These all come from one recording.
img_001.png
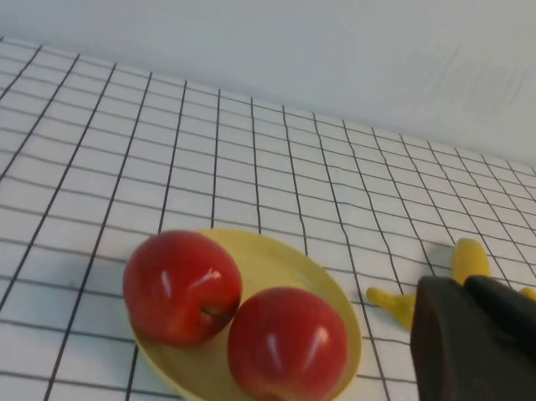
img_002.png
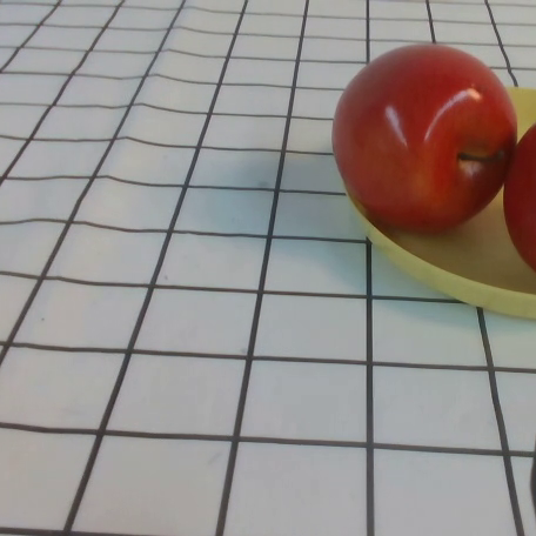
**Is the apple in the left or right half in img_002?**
right

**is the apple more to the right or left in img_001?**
left

